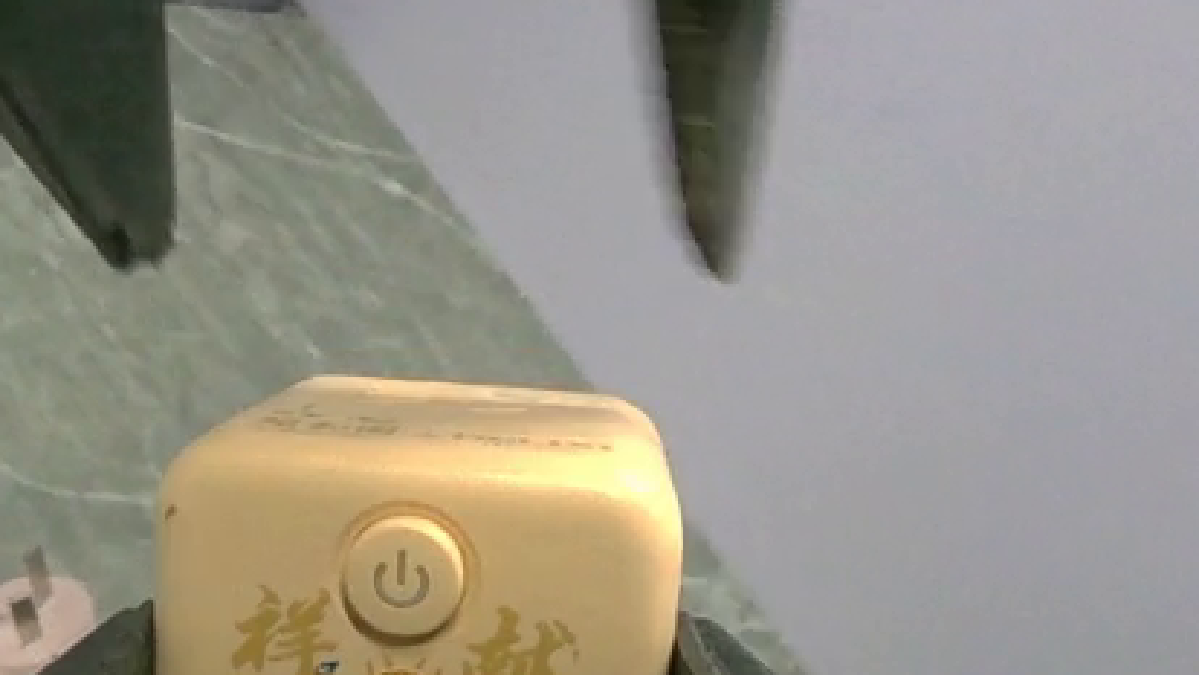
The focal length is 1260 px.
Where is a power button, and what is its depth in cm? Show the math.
Position in the image: (404, 577)
Edge pixels: (404, 514), (404, 638)
Span in the image = 638 - 514 = 124 px
True span ≈ 1.3 cm
Depth = focal length × true span / span in the image = 1260 × 1.3 / 124 = 13.2 cm
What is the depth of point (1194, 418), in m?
0.544
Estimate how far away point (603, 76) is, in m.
0.670
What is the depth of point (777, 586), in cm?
67.6
